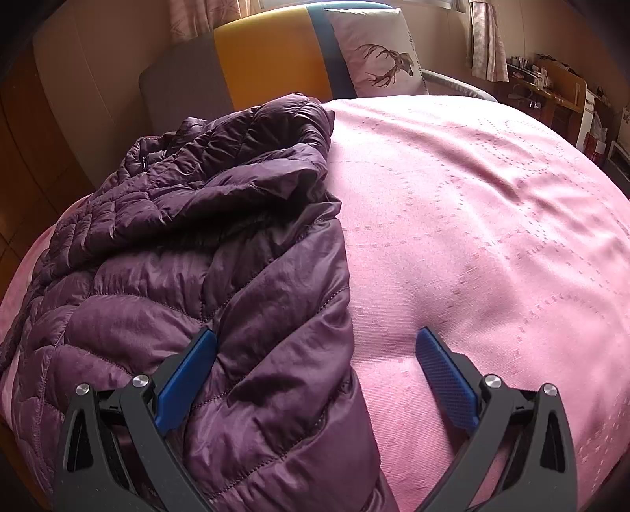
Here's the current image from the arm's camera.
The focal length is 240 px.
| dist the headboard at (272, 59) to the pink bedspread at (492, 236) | 93.5 cm |
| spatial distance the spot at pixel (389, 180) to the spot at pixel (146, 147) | 36.9 cm |
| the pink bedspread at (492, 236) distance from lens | 13.2 cm |
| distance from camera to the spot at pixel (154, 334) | 10.5 cm |
